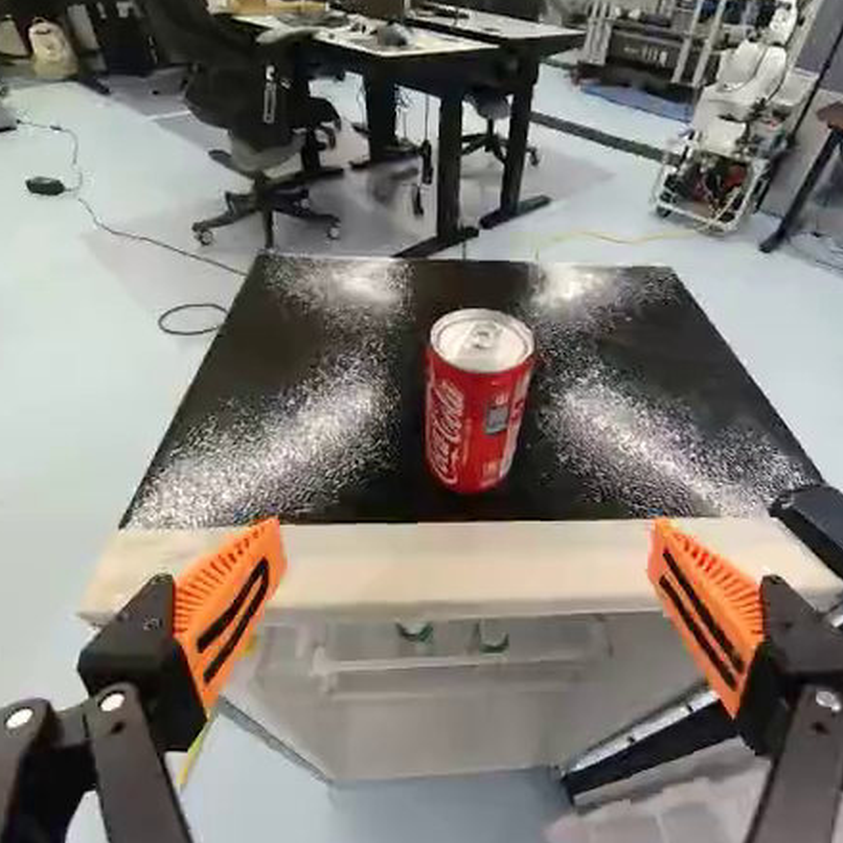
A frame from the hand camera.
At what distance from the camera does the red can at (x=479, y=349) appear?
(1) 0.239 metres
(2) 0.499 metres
1
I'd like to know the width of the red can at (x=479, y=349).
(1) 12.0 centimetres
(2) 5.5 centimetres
2
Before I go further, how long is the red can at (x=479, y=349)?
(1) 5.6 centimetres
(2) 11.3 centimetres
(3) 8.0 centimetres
2
